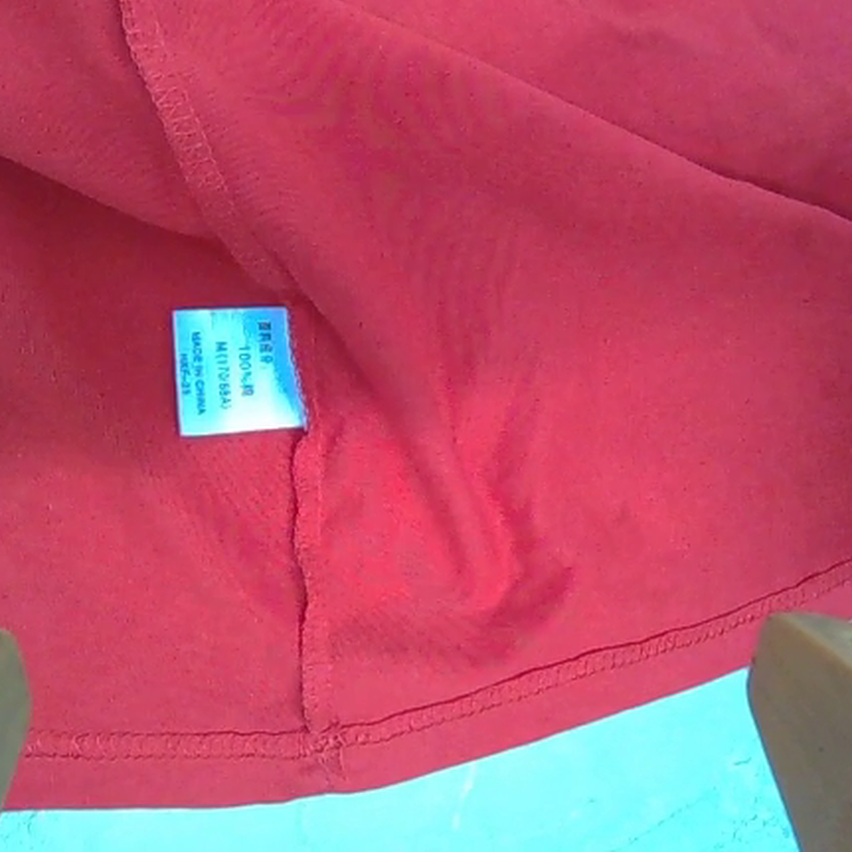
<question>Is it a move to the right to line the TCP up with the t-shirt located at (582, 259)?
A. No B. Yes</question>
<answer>B</answer>
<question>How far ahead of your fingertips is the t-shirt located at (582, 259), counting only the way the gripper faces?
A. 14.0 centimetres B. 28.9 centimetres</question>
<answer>A</answer>
